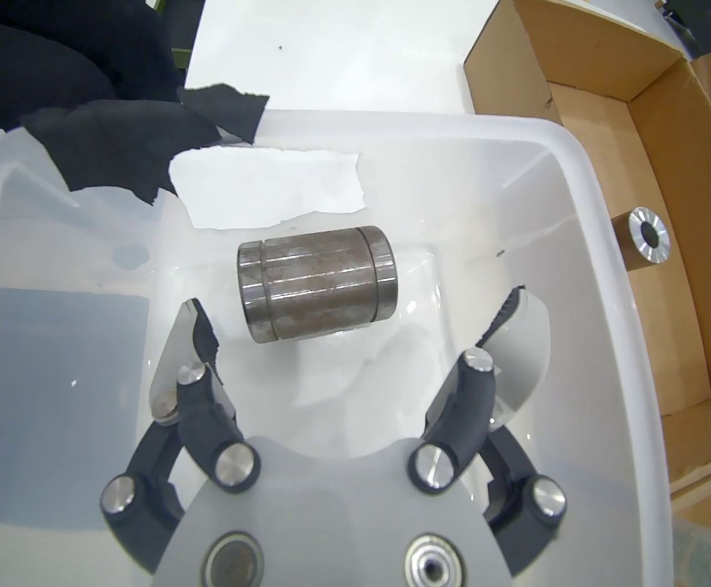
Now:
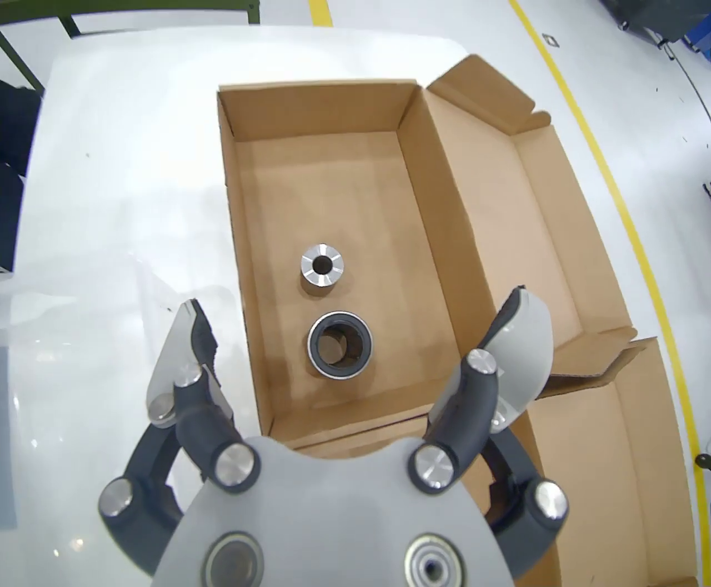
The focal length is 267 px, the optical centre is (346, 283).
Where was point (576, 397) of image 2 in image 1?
out of view
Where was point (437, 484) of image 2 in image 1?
on the gripper
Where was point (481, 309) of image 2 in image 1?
out of view
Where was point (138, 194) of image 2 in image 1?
[352, 109]
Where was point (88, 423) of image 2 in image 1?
[281, 430]
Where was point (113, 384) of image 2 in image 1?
[324, 370]
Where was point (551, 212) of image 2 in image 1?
out of view
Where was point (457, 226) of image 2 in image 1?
out of view
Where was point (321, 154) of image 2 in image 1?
[562, 108]
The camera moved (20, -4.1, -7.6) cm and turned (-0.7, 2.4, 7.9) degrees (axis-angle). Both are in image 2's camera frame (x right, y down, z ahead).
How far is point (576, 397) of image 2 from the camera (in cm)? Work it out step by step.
In image 1: out of view, so can't triangulate
Depth by eye ≈ 24.6 cm
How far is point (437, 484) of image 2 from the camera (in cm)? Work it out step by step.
In image 1: it moves with the camera, so can't triangulate
Depth by eye ≈ 5.3 cm
